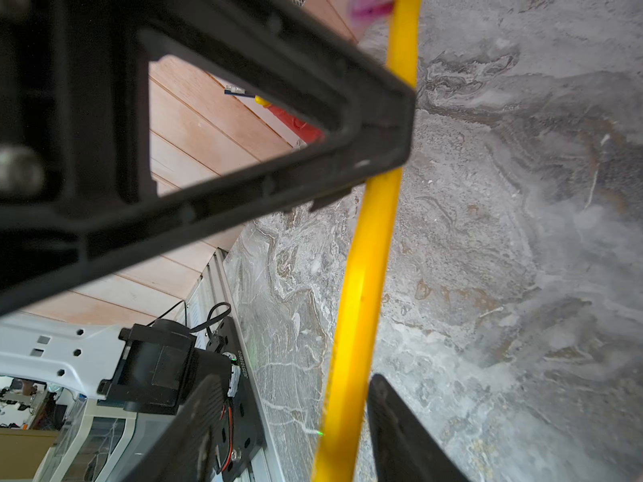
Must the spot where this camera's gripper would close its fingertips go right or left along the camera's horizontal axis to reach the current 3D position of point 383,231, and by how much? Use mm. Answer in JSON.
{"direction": "right", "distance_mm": 25}

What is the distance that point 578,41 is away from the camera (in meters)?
0.228

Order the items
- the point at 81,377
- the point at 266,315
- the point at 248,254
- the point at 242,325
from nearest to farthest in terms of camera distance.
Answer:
the point at 81,377 < the point at 266,315 < the point at 242,325 < the point at 248,254

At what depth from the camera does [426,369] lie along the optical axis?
0.683 ft

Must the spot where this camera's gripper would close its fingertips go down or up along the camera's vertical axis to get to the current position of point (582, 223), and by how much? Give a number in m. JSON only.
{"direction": "up", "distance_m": 0.059}

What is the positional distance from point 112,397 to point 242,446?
144 millimetres

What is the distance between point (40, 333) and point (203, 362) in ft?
0.497

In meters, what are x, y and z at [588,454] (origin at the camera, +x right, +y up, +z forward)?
(0.127, -0.096, 0.145)

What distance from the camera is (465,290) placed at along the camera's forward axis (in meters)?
0.211

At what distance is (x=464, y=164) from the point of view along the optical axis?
0.254 metres

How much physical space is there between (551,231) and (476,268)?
4.8 centimetres

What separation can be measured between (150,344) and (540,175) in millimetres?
363

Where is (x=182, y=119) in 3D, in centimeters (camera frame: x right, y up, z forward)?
(-26.2, 21.3, 47.9)

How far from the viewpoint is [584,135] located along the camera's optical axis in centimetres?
20.0

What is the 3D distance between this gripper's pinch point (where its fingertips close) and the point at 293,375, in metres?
0.220

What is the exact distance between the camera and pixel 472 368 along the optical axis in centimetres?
18.9

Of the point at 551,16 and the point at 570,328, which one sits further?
the point at 551,16

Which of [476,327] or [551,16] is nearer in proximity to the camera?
[476,327]

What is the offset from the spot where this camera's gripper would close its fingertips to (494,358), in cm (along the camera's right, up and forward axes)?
(11.8, -2.0, 8.9)

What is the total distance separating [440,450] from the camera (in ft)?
0.215

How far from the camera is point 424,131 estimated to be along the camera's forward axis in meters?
0.303

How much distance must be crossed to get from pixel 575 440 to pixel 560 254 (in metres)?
0.093

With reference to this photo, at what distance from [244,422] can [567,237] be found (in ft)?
1.094

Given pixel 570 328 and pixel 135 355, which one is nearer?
pixel 570 328

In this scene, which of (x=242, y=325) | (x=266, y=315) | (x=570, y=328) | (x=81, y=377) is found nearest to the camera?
(x=570, y=328)

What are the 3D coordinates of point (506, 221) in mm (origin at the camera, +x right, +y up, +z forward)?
(134, 13, 212)

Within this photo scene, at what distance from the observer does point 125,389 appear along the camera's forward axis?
237 millimetres
